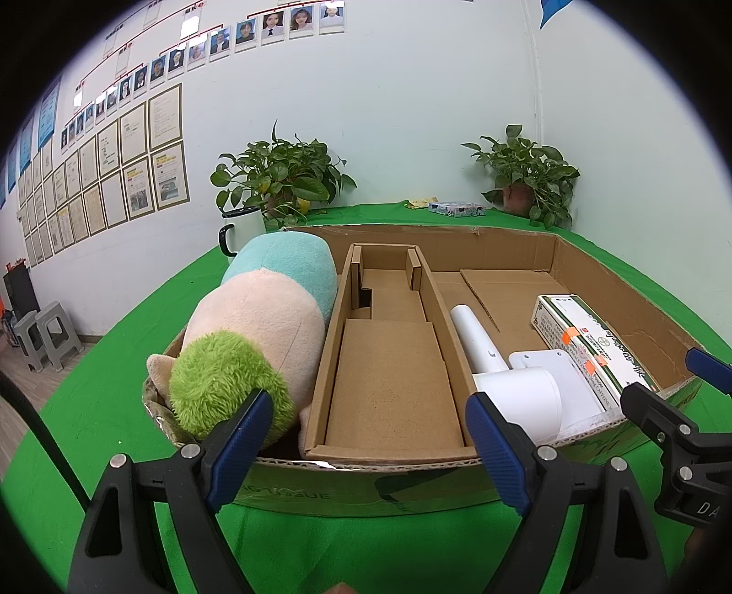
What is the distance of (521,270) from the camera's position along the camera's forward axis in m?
0.428

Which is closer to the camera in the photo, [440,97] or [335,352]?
[335,352]

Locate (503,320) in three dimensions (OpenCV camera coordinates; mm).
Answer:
(161, 8, 305)

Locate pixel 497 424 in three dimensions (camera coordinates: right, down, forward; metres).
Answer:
(0.045, 0.037, 0.083)

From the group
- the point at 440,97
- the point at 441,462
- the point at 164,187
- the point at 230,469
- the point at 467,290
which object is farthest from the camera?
the point at 164,187

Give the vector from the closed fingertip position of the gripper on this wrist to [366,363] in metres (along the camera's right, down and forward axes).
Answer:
(0.000, -0.002, 0.058)

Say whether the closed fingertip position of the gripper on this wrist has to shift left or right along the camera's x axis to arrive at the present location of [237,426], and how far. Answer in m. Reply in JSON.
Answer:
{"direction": "left", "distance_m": 0.042}

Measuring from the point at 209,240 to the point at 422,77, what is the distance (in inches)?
48.48

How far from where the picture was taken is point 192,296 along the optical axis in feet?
1.406

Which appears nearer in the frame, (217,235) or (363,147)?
(363,147)

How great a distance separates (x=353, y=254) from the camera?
31.2cm

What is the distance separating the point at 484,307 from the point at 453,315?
8.8cm

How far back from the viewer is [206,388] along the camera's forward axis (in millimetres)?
106

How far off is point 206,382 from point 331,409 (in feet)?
0.234

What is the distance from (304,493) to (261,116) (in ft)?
4.315

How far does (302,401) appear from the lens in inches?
5.73

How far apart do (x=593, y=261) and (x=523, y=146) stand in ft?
2.704

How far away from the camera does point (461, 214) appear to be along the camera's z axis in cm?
89.6

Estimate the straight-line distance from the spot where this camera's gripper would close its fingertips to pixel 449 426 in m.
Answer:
0.054

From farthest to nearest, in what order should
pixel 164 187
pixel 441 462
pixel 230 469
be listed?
pixel 164 187 → pixel 441 462 → pixel 230 469

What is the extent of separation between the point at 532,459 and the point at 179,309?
0.483 meters

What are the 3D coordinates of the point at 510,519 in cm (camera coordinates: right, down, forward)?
(9.0, 12.7, 12.4)

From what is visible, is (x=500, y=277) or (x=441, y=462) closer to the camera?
(x=441, y=462)

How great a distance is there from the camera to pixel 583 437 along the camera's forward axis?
101 millimetres

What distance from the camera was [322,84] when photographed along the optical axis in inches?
34.42

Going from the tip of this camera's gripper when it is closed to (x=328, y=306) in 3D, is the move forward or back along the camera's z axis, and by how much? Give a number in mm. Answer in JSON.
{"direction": "forward", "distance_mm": 80}

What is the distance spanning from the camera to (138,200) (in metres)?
1.092
